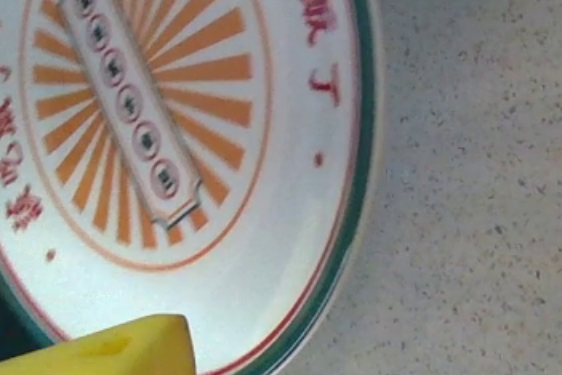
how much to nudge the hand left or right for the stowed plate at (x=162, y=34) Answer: left: 6.2 centimeters
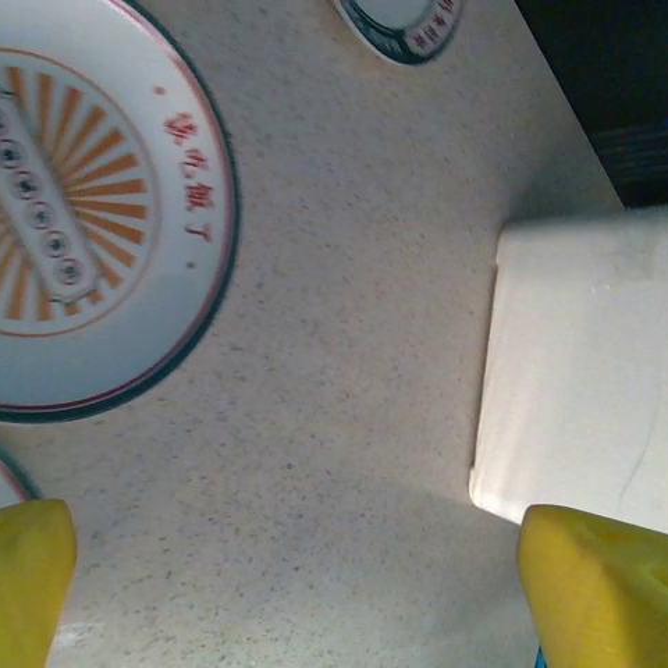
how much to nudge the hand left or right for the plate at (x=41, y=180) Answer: left: 10.3 centimeters
